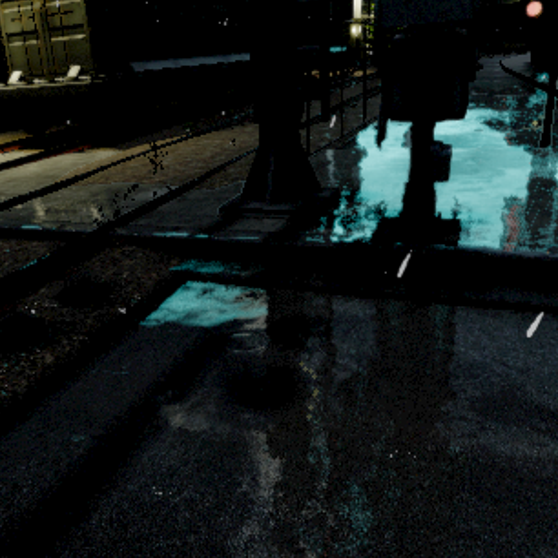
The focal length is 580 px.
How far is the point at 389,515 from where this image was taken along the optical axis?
2.58 m

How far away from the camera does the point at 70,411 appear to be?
3.31 metres

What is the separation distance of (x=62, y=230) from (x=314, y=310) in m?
3.06

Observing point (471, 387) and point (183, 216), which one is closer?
point (471, 387)

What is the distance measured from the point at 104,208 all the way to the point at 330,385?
4.43 m

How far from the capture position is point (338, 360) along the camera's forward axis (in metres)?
3.85

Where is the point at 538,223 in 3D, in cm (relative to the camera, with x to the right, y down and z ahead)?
(227, -50, 560)

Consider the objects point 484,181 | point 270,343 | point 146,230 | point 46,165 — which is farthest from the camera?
point 46,165

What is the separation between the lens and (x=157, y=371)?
3.74m

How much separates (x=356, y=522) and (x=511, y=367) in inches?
65.8

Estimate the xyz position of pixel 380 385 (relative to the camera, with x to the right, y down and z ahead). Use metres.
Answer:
(0.57, 0.62, 3.55)

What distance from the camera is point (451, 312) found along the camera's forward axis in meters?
4.49

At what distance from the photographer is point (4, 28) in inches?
498

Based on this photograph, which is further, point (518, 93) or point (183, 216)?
point (518, 93)

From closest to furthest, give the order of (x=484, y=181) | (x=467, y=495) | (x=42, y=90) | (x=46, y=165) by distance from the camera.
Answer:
(x=467, y=495) < (x=484, y=181) < (x=46, y=165) < (x=42, y=90)

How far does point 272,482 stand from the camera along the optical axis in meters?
2.76

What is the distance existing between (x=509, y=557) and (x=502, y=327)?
6.88 feet

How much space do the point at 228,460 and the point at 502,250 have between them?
118 inches

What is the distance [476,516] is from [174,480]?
1329 millimetres

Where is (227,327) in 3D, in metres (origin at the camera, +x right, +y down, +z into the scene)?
(-0.41, 0.36, 4.33)

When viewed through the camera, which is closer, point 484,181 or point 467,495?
point 467,495

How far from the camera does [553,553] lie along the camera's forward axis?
2413 mm

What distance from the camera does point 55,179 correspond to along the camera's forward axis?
8.99m
